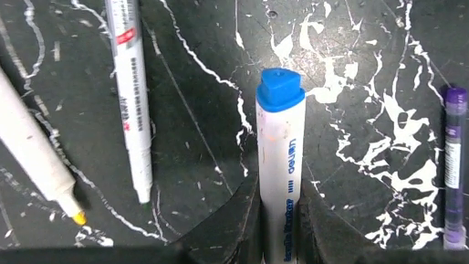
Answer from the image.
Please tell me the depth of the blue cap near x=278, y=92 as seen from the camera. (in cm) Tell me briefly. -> Measured from the camera, the blue cap near x=278, y=92 is 8.7 centimeters away.
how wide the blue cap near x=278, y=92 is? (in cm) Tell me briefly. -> In reality, the blue cap near x=278, y=92 is 1.2 centimeters wide.
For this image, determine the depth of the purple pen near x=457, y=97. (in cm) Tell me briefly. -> The camera sees the purple pen near x=457, y=97 at a depth of 17.6 centimeters.
